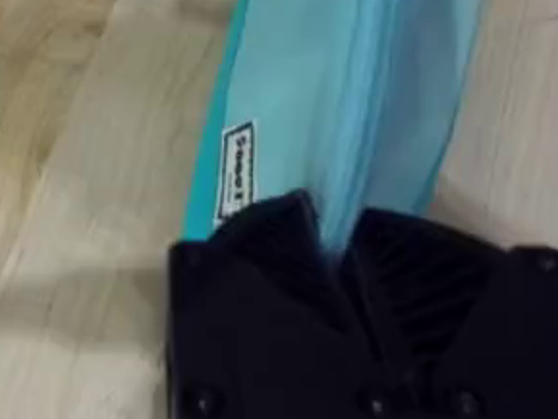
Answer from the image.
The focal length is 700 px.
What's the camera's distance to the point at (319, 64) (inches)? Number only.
8.1
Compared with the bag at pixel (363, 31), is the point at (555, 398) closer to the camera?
Yes.
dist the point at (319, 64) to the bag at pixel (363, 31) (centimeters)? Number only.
1.5
